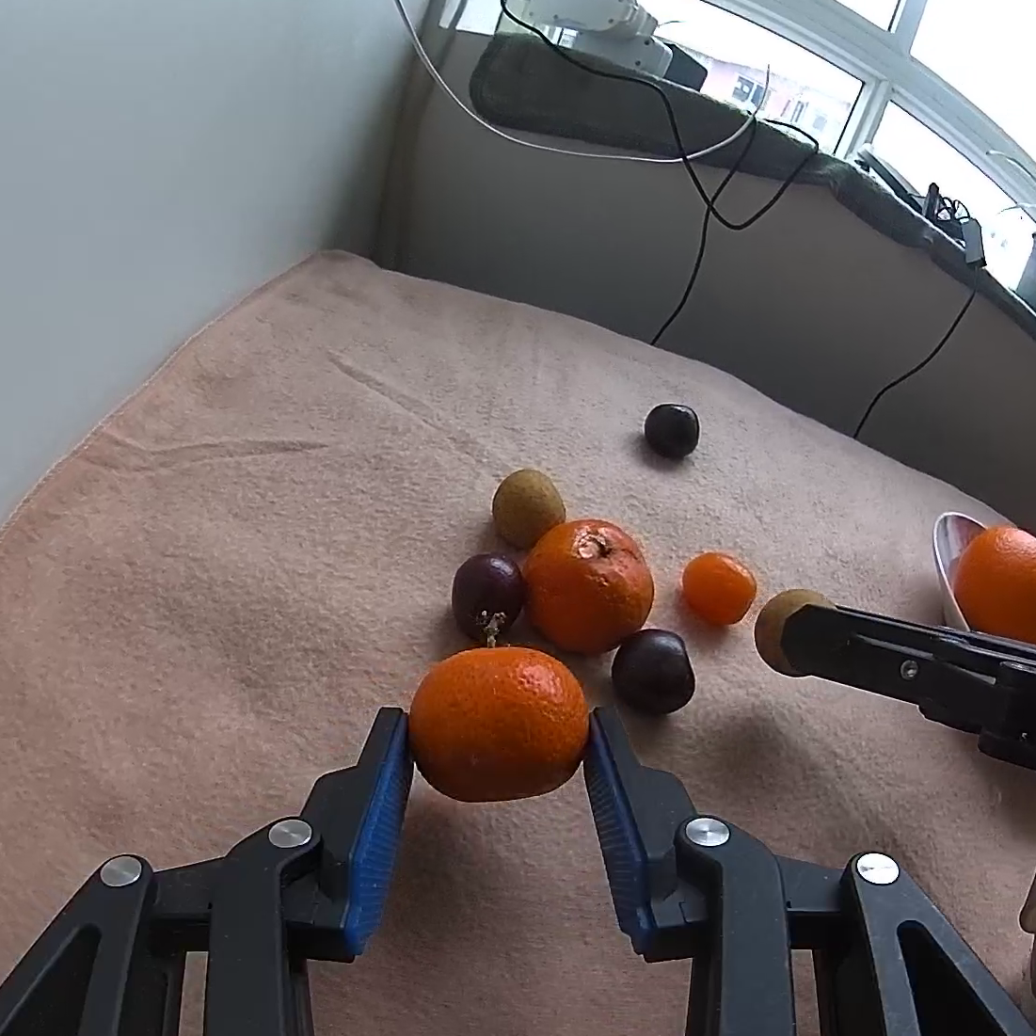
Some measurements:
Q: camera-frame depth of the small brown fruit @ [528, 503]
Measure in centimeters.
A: Roughly 18.9 centimeters.
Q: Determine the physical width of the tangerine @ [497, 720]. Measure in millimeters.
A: Maybe 35 millimeters.
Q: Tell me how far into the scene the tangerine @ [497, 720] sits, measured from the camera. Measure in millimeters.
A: Estimated at 105 millimeters.
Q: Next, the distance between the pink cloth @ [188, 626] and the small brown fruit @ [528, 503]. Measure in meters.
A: Around 0.112 meters, point to point.
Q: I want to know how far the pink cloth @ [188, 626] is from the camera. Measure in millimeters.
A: It's roughly 144 millimeters from the lens.
